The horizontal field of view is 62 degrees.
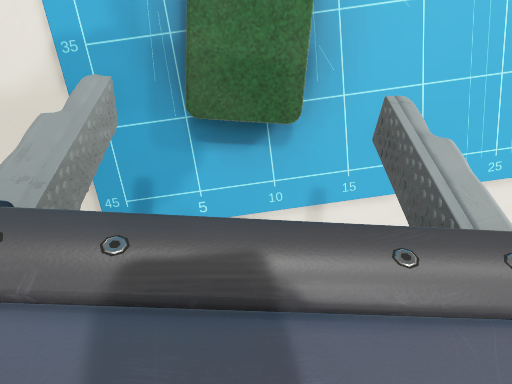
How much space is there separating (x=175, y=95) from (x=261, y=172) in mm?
73

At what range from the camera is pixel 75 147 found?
4.68 inches

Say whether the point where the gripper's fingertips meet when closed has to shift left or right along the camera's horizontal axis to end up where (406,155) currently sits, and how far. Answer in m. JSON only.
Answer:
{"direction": "right", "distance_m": 0.051}

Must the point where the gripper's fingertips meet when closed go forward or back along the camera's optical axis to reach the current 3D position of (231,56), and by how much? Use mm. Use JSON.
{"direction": "forward", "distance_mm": 63}

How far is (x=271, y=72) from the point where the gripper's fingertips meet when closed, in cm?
7.5

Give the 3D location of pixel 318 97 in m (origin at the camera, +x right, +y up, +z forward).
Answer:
(0.039, 0.059, 0.265)

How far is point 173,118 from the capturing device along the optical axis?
265 millimetres

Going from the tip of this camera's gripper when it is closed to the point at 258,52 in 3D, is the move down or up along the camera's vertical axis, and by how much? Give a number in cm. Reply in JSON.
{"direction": "up", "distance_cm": 4.2}

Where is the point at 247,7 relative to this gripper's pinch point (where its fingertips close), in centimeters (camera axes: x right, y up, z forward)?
(-0.2, 6.3, 5.5)

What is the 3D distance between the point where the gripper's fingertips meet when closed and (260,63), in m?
0.07

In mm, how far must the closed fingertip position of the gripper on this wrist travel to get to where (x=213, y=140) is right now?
113

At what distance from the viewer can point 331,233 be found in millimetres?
78

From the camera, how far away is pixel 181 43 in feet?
0.82

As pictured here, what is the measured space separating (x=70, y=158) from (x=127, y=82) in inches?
6.08

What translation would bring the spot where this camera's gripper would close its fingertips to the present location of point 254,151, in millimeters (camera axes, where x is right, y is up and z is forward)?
(1, -5, 114)

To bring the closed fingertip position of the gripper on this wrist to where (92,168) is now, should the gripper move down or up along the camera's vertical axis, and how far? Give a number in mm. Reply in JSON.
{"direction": "down", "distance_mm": 24}

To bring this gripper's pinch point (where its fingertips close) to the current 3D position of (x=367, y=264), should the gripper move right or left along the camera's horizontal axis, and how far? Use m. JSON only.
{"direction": "right", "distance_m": 0.022}

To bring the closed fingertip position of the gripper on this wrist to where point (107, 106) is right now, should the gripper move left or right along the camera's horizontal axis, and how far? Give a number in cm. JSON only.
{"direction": "left", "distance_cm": 4.9}

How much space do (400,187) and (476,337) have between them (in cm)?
8.2

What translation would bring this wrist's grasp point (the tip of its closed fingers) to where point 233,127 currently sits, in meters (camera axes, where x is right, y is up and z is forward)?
(-0.012, 0.010, 0.108)
